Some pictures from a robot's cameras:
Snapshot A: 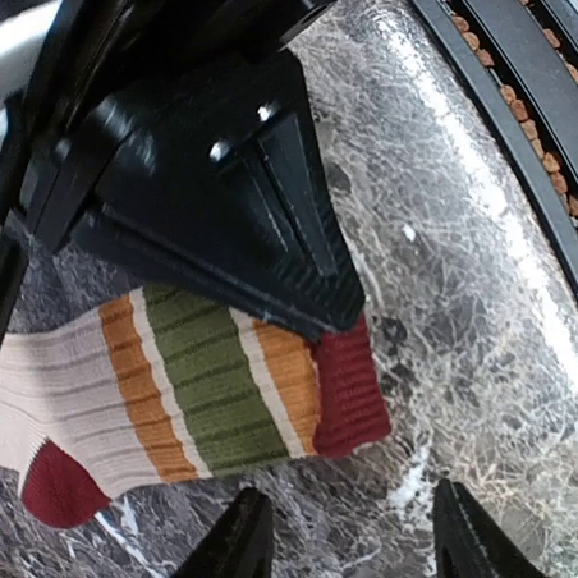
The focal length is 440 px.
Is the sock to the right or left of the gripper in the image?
Left
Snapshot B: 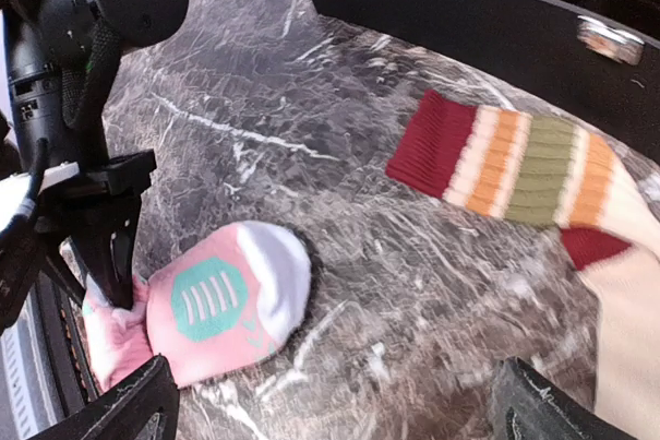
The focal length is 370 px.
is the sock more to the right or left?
Left
